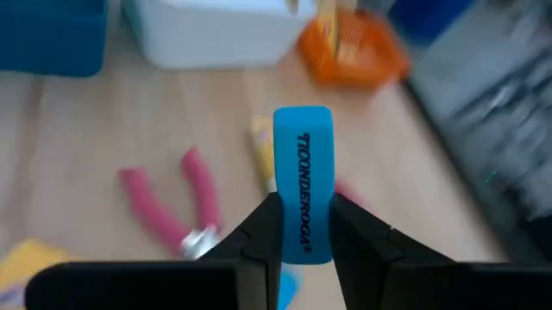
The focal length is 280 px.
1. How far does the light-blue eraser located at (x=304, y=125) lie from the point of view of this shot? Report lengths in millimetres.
91 mm
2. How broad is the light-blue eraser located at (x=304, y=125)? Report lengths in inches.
0.8 in
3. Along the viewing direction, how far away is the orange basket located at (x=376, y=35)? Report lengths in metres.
0.456 m
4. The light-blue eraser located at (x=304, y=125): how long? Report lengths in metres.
0.056 m
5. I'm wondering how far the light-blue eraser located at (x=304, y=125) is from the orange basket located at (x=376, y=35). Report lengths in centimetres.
43.9 cm
